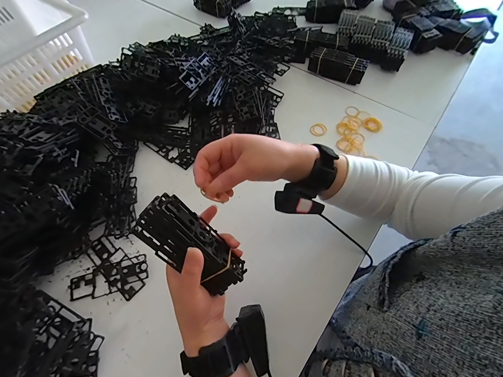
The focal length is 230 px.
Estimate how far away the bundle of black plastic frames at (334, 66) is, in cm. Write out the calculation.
Opposite edges: (309, 56), (365, 72)
Actual span ≈ 13.6 cm
Span in pixels = sqrt((365 - 309)^2 + (72 - 56)^2) = 58 px
Depth = focal length * actual span / span in pixels = 230 * 13.6 / 58 = 53.9 cm
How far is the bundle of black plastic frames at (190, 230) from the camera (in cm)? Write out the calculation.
Opposite edges: (145, 207), (235, 285)
Actual span ≈ 13.5 cm
Span in pixels = sqrt((235 - 145)^2 + (285 - 207)^2) = 119 px
Depth = focal length * actual span / span in pixels = 230 * 13.5 / 119 = 26.1 cm
